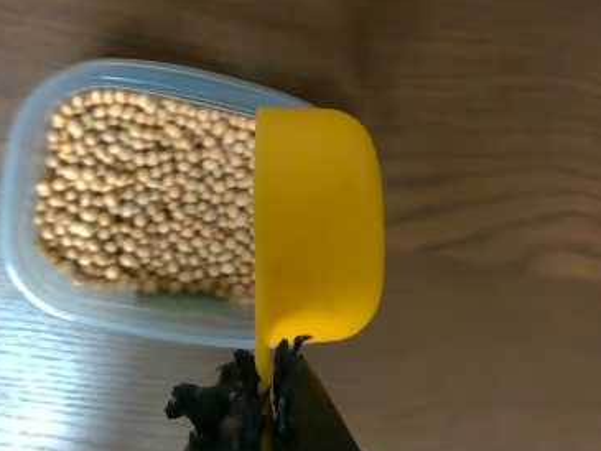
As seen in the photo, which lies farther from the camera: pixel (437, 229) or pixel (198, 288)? Pixel (437, 229).
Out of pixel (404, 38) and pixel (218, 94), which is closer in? Pixel (218, 94).
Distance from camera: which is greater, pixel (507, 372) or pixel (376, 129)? Pixel (507, 372).
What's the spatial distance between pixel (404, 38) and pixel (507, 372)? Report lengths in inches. 9.5 inches.
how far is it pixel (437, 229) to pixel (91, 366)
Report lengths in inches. 9.1 inches.
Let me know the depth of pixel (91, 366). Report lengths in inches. 12.5 inches.
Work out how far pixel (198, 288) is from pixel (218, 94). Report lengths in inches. 3.9 inches.
